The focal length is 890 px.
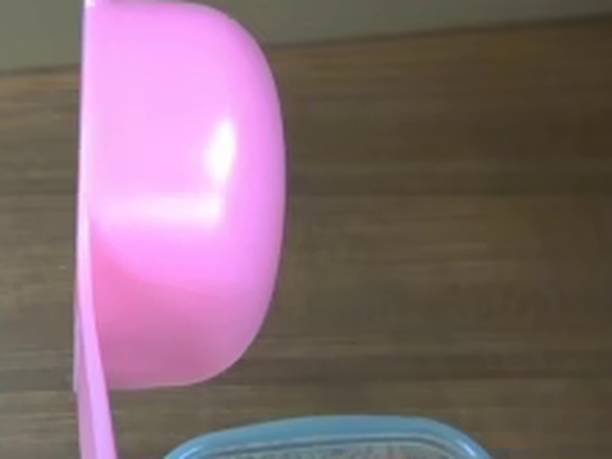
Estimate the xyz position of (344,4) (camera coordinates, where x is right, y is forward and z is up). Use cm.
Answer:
(2.2, 59.7, 14.8)

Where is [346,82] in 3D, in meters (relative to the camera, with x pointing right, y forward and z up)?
(0.024, 0.602, 0.097)

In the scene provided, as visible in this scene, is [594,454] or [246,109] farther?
[594,454]

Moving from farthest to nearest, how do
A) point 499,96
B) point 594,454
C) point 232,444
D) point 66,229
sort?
point 499,96 > point 66,229 > point 594,454 > point 232,444

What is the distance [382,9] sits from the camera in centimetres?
60.7

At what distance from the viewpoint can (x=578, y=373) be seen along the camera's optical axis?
0.507 metres

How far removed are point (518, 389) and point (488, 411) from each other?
22mm

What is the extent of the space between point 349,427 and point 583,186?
9.99 inches

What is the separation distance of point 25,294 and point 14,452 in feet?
0.311

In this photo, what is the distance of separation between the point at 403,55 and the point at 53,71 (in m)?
0.237

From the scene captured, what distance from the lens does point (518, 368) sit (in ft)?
1.656

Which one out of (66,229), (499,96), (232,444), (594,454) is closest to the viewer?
(232,444)

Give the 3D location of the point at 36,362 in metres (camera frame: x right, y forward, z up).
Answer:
(-0.150, 0.475, -0.075)

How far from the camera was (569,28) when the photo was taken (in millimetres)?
644

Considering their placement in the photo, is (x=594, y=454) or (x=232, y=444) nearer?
(x=232, y=444)

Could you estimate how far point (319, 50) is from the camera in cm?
61.5

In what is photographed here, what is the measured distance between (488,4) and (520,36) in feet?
0.107

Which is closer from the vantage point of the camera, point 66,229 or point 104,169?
point 104,169

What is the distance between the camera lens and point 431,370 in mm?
499

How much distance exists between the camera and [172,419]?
467 millimetres

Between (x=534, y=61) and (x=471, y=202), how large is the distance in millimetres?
126

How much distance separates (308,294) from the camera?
516 mm

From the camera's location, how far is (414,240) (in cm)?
54.2
